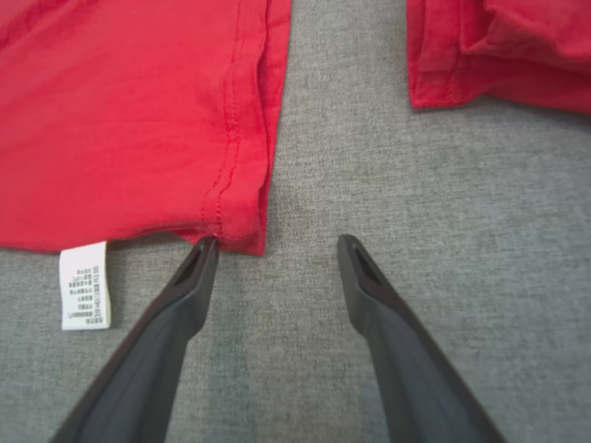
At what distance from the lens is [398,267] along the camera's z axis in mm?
99

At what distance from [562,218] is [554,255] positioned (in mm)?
13

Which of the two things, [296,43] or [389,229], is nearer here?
[389,229]

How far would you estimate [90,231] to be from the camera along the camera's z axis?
0.372 ft

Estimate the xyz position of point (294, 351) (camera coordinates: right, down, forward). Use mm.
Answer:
(0, 40, 95)

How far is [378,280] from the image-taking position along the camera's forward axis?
84 millimetres

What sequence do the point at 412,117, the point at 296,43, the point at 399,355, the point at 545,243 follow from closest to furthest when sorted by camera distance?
the point at 399,355 < the point at 545,243 < the point at 412,117 < the point at 296,43

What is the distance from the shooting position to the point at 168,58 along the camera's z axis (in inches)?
5.59

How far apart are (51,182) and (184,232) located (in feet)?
0.241

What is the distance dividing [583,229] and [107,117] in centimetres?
18.7

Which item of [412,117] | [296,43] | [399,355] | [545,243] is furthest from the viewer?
[296,43]

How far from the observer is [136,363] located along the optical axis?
6.0 centimetres

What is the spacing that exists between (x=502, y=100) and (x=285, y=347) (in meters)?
0.115

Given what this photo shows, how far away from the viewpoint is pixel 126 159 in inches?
4.91

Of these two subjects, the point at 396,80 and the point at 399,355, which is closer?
the point at 399,355

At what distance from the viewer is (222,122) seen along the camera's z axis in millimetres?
122

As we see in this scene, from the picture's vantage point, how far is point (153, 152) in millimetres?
124

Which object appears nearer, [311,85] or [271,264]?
[271,264]

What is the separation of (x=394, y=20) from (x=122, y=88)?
13.1 centimetres

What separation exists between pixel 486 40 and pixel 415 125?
1.28 inches

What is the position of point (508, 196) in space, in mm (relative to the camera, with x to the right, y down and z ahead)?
(68, -8, 102)

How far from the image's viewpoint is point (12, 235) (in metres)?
0.118

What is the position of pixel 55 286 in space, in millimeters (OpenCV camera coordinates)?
(-95, 26, 111)
